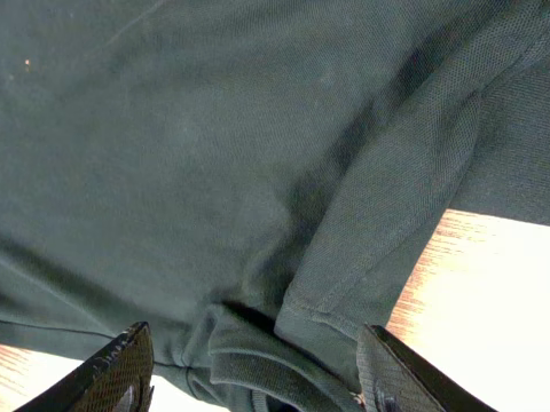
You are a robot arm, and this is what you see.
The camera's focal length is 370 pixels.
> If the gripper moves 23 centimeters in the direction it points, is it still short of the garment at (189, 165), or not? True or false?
False.
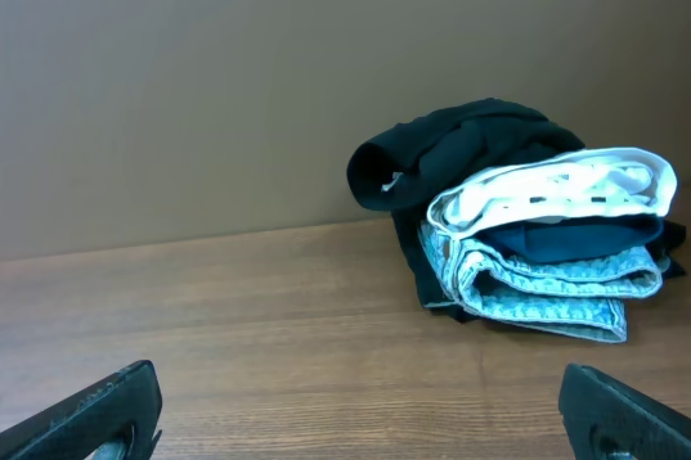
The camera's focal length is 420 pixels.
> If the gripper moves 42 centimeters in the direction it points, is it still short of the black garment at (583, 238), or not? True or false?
False.
